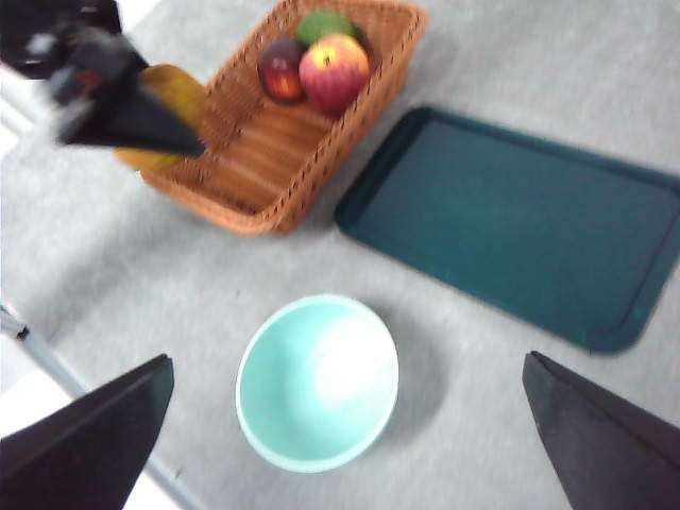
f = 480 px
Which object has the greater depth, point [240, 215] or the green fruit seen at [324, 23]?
the green fruit seen at [324, 23]

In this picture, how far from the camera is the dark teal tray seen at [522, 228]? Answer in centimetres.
about 40 cm

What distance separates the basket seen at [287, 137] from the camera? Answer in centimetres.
about 52 cm

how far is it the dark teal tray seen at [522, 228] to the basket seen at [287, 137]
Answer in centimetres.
about 27 cm

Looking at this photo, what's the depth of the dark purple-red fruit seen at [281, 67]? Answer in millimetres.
about 495 mm

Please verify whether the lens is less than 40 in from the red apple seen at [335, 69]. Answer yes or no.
yes

